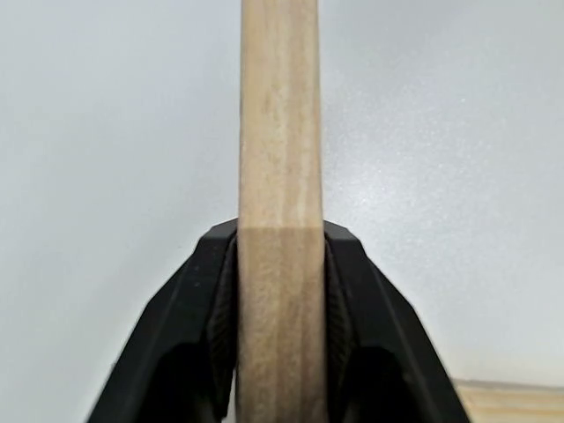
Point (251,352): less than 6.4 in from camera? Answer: yes
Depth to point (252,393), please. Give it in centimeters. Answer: 6.5 cm
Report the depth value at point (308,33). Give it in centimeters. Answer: 7.9 cm
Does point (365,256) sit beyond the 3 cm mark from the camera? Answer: yes
